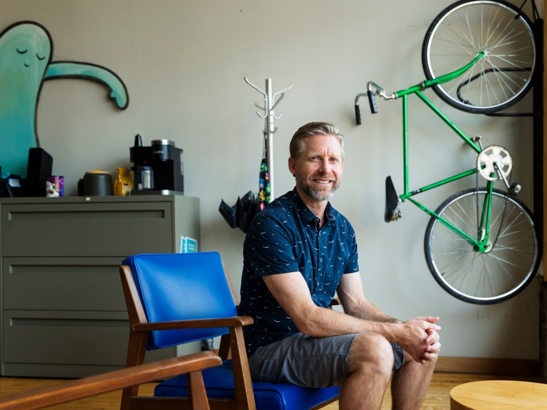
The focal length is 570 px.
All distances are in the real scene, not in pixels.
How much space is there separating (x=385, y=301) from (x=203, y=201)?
1244 mm

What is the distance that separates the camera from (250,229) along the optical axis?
1.81 metres

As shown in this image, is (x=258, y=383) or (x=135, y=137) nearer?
(x=258, y=383)

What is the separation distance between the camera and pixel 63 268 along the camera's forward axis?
3205 millimetres

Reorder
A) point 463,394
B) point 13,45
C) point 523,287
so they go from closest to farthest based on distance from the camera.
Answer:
1. point 463,394
2. point 523,287
3. point 13,45

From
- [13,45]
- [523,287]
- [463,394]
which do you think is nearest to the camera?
[463,394]

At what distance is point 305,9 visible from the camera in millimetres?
3410

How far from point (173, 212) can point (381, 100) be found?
136 cm

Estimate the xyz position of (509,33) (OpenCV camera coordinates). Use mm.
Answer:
(1319, -960, 3180)

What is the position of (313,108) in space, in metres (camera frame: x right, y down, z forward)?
(0.24, -0.57, 3.40)

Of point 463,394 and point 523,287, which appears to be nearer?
point 463,394

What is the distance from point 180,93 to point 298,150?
70.3 inches

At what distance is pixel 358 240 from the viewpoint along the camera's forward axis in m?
3.34

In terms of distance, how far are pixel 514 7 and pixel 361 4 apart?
84 cm

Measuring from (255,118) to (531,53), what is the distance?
160 centimetres

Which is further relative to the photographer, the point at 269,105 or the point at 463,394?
the point at 269,105

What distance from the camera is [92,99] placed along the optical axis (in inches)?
143

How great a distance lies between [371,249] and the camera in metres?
3.33

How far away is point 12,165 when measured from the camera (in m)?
3.69

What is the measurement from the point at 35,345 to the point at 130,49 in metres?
1.86

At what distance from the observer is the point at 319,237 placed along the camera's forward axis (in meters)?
1.90

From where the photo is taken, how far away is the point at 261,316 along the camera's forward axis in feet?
5.99

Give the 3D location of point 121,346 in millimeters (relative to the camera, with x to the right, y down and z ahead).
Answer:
(-830, 775, 3115)
